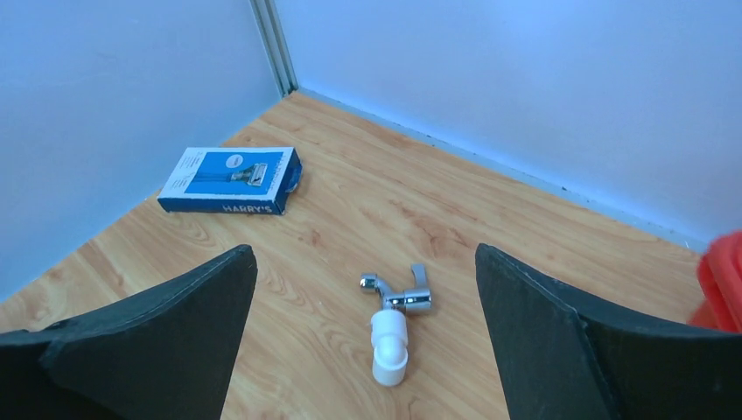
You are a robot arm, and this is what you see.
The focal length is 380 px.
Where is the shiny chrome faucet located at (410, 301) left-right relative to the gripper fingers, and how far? Looks like 2.1 in right.
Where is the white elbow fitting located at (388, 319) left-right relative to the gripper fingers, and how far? Looks like 1.1 in right.
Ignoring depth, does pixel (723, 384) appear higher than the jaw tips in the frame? Nope.
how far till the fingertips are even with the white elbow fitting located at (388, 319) Roughly 3.0 in ahead of the tips.
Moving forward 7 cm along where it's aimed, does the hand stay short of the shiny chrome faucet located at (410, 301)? Yep.
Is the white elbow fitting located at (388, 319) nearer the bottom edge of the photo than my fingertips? Yep.
